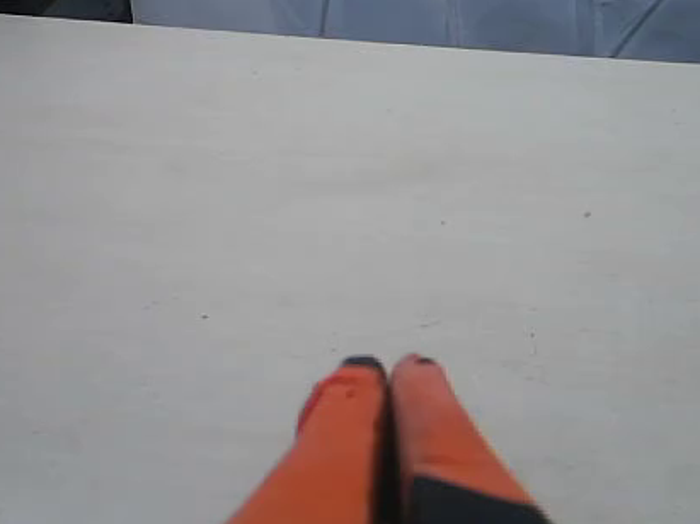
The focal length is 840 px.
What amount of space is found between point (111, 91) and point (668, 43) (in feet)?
1.659

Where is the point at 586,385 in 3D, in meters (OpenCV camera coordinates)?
(0.103, 0.054, 0.368)

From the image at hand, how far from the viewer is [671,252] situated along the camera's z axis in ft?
1.461

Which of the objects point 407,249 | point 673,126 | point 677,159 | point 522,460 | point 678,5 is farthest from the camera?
point 678,5

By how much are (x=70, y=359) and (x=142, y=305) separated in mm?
43

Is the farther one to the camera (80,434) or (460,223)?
(460,223)

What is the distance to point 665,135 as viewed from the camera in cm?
54.8

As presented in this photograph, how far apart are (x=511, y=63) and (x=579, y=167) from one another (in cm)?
15.9

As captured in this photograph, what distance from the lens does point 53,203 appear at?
479 mm

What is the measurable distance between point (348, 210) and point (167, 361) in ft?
0.473

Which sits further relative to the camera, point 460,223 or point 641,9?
point 641,9

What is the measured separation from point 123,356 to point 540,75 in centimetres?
38.8

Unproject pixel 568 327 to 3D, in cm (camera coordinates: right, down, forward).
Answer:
(10.3, 3.1, 39.8)

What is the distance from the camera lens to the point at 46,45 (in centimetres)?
65.9

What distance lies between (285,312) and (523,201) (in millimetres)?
164

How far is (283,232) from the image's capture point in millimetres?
458

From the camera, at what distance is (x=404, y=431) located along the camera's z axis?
95mm

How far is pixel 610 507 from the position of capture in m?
0.320

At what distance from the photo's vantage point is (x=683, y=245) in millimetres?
450

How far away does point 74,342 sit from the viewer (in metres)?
0.390

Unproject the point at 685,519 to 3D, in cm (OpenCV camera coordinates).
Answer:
(12.4, 9.4, 31.6)

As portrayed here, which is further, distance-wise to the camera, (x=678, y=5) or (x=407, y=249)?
(x=678, y=5)

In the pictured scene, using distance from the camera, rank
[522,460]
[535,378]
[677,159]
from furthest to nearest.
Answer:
[677,159] → [535,378] → [522,460]
